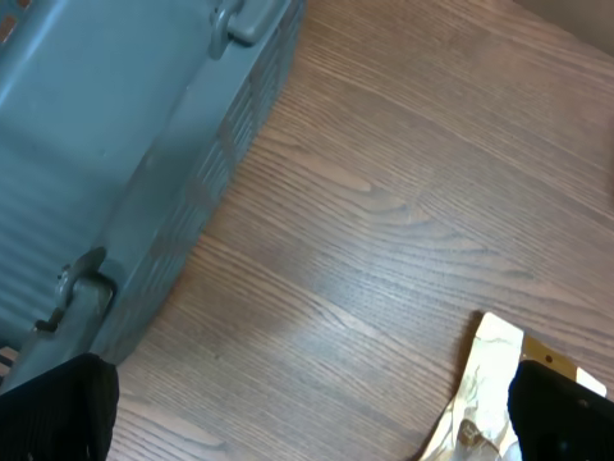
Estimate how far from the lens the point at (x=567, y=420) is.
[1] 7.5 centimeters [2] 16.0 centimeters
1

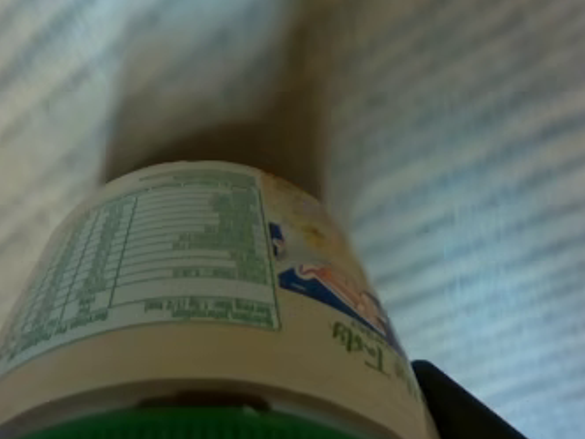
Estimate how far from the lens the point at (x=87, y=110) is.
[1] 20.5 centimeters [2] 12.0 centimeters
2

